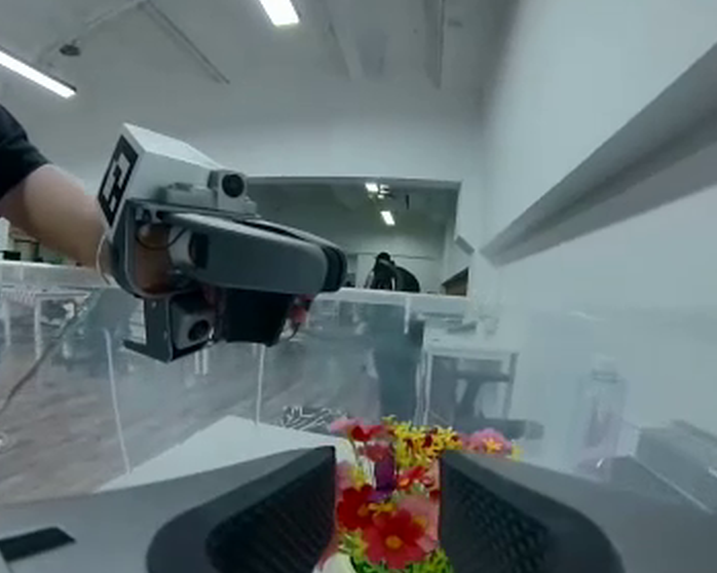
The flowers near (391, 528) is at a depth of 14 centimetres.
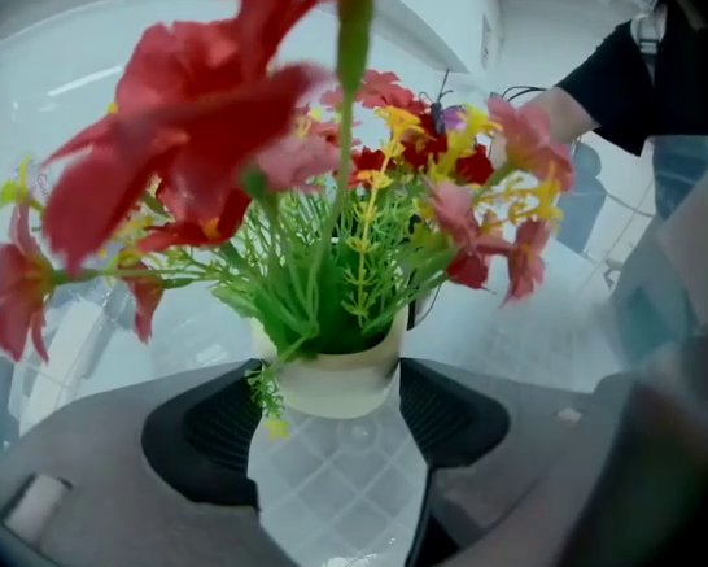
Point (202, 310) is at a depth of 19 centimetres.
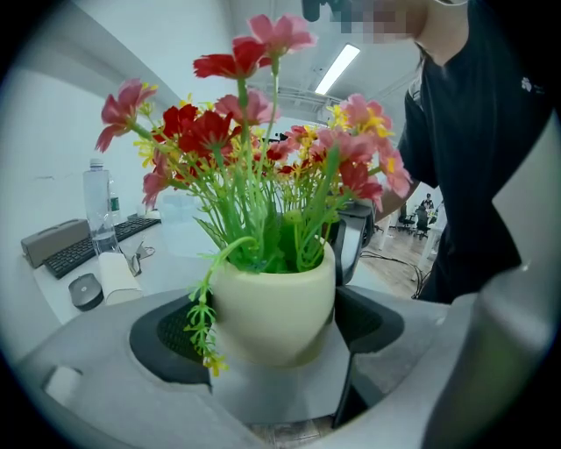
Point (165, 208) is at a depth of 24 centimetres.
